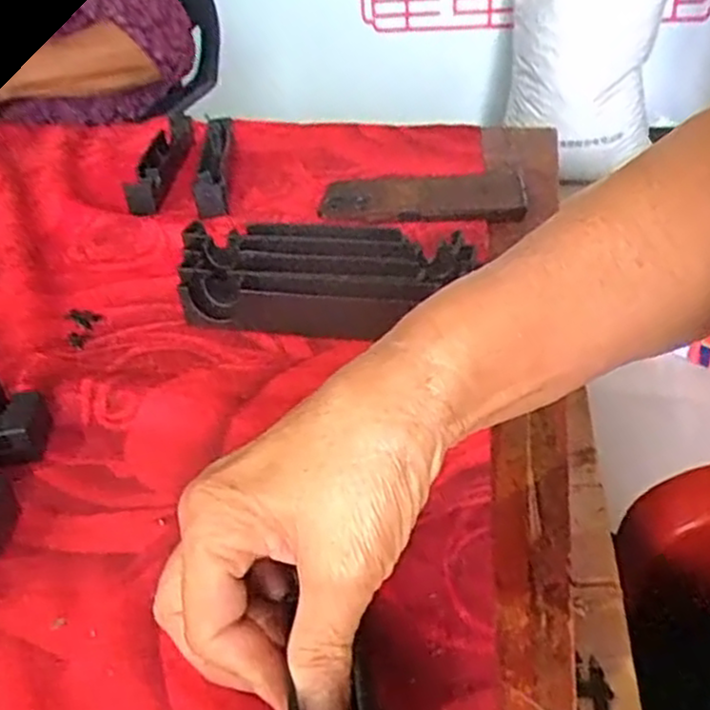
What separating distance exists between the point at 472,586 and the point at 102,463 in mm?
193

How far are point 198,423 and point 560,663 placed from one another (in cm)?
20.8

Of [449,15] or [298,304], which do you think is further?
[449,15]

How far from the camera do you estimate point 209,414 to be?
0.38m

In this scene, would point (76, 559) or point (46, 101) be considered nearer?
point (76, 559)

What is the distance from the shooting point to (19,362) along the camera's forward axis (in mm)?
422

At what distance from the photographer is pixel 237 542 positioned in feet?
0.77

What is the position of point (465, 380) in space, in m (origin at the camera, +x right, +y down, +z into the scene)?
(0.038, 0.009, 0.248)

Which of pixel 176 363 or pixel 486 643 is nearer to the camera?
pixel 486 643

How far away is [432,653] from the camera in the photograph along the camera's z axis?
268 mm

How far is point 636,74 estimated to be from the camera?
162.2cm

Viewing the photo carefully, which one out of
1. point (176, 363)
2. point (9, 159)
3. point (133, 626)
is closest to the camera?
point (133, 626)

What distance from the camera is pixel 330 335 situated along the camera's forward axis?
44.1 cm

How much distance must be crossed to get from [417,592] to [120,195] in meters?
0.46

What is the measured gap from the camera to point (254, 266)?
1.539 feet

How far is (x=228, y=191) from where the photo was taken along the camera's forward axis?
0.62 meters

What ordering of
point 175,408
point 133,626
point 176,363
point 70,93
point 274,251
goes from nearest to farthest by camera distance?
point 133,626 → point 175,408 → point 176,363 → point 274,251 → point 70,93

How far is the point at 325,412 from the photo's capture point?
237 mm

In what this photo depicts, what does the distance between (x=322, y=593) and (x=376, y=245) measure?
28.9 centimetres

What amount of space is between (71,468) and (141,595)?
0.10 m

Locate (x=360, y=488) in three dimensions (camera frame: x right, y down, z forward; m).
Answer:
(0.002, 0.041, 0.226)

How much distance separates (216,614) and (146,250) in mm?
372

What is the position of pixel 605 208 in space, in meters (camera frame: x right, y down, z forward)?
(0.100, -0.058, 0.292)
